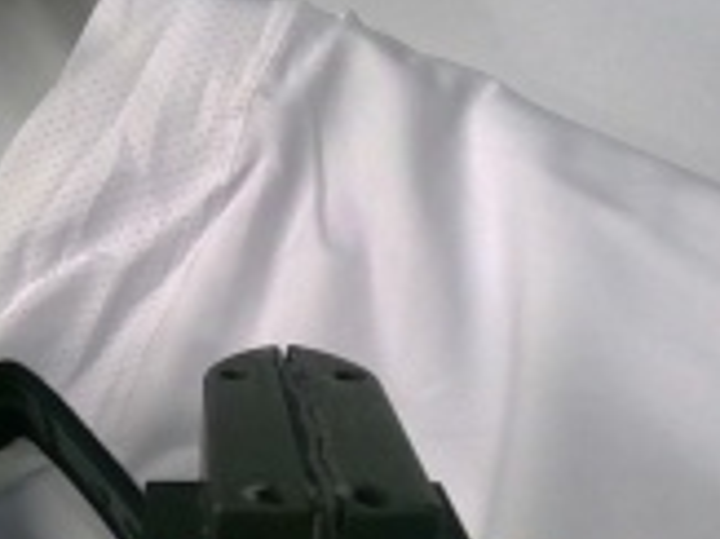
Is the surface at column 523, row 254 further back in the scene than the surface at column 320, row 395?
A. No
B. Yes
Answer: B.
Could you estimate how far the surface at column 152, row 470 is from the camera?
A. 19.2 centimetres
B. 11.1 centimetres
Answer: A.
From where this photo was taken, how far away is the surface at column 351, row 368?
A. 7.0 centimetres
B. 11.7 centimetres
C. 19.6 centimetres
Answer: B.
